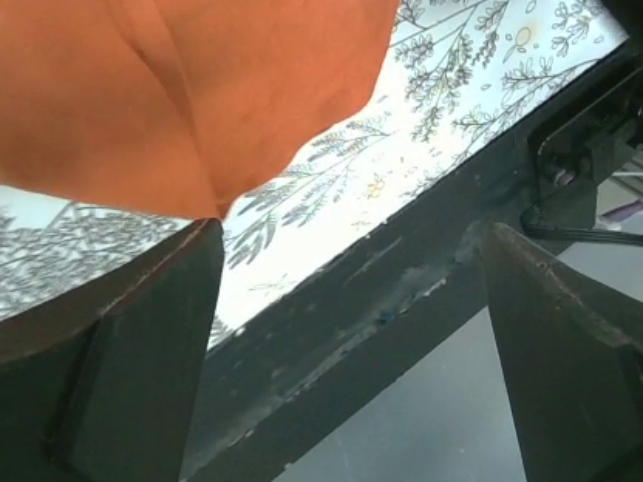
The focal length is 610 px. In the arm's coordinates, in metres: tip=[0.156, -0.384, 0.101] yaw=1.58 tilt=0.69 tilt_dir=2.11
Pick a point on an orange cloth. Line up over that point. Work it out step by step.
Orange cloth: pixel (108, 31)
Where the gripper would land: (219, 117)
Gap right in the picture ~ -0.032 m
Gap up in the picture ~ 0.038 m
Picture right, in the arm's axes = (cos(yaw), sin(yaw)) = (cos(1.58), sin(1.58)) = (-0.009, 1.000)
Picture up, in the arm's axes = (-sin(yaw), cos(yaw)) = (-1.000, -0.009)
Move = gap right * picture right + gap up * picture up = -0.032 * (-0.009, 1.000) + 0.038 * (-1.000, -0.009) = (-0.038, -0.032) m
Target = tip + move = (0.156, -0.384) + (-0.038, -0.032) = (0.118, -0.416) m
Distance to move = sqrt((-0.038)**2 + (-0.032)**2) = 0.050 m
Lined up before the move (within 0.02 m)? 0.050 >= 0.02, so no
